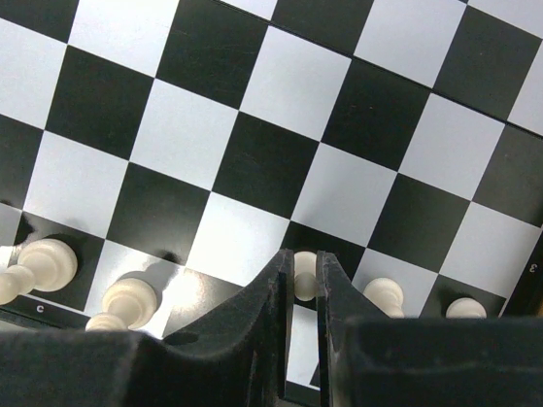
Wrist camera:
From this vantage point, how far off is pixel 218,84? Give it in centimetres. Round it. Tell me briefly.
16 centimeters.

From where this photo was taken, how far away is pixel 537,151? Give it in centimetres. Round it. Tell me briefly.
15 centimeters, roughly.

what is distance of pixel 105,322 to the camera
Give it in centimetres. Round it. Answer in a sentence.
It's roughly 14 centimeters from the lens.

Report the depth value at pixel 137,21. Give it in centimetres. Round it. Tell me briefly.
Roughly 15 centimeters from the viewpoint.

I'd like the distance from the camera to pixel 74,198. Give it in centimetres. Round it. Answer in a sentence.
It's 17 centimeters away.

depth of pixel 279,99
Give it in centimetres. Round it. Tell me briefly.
Around 15 centimeters.

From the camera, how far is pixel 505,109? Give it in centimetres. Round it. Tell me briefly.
Somewhere near 15 centimeters.

